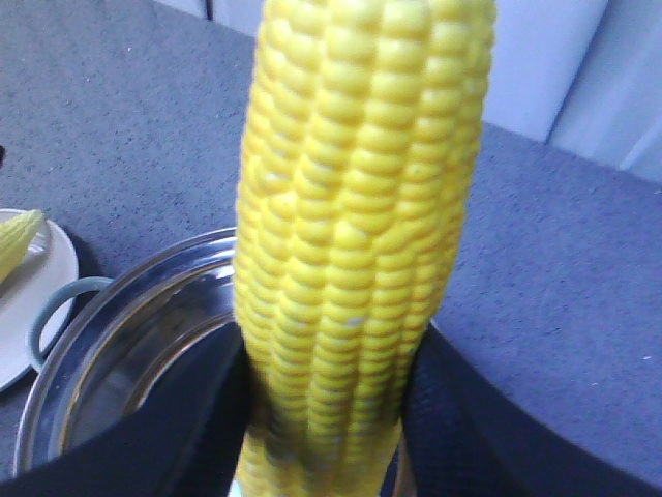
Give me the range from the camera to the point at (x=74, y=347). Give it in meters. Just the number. 0.315
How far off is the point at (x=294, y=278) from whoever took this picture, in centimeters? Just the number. 9.1
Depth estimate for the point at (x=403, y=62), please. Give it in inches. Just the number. 2.9
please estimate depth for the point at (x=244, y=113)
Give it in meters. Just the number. 0.613
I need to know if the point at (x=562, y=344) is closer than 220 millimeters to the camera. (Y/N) N
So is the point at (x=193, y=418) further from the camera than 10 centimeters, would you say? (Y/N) N
